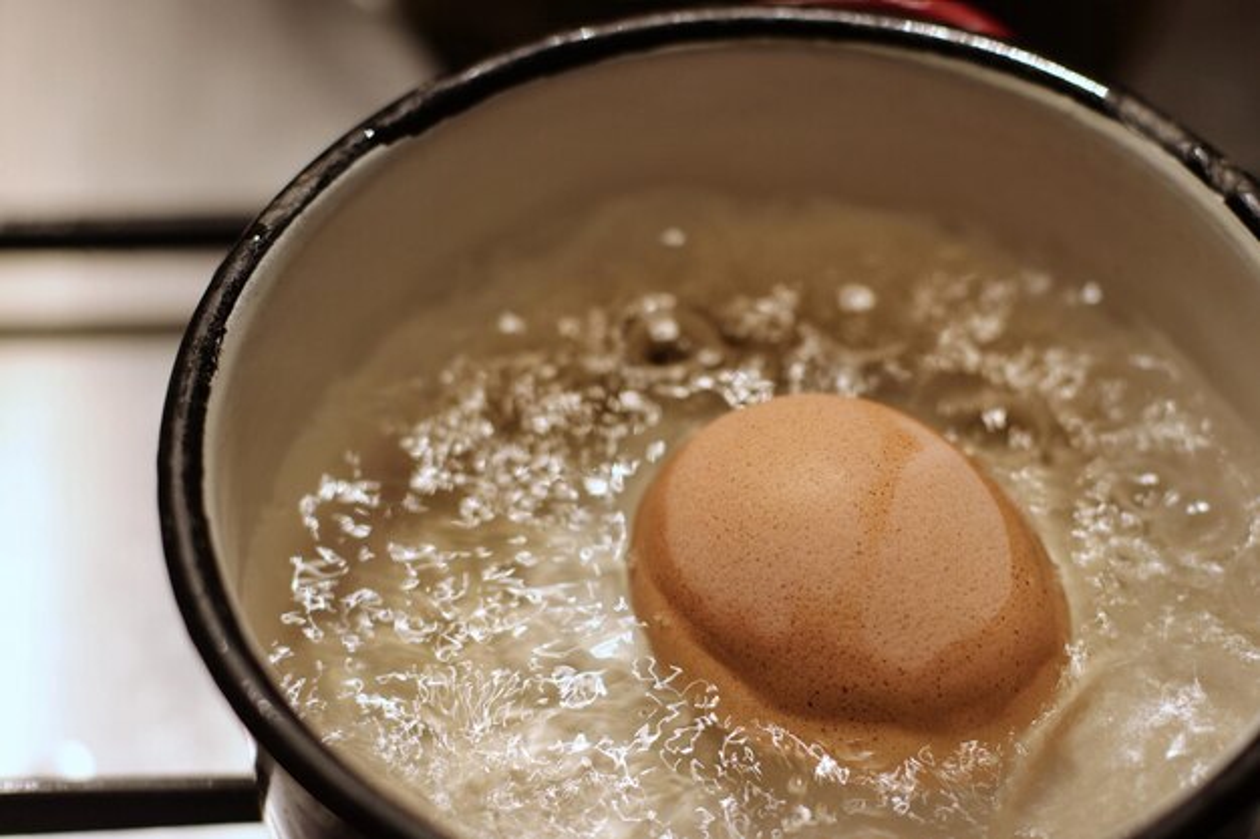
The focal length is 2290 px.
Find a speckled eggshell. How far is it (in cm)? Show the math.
Location: (846, 576)
Endpoints: (645, 495), (1059, 656)
Size in the image = sqrt((1059 - 645)^2 + (656 - 495)^2) = 444 px
True size ≈ 5.3 cm
Depth = focal length * true size / size in the image = 2290 * 5.3 / 444 = 27.3 cm
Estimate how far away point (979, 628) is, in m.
0.269
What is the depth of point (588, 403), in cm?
31.5
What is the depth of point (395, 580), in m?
0.291
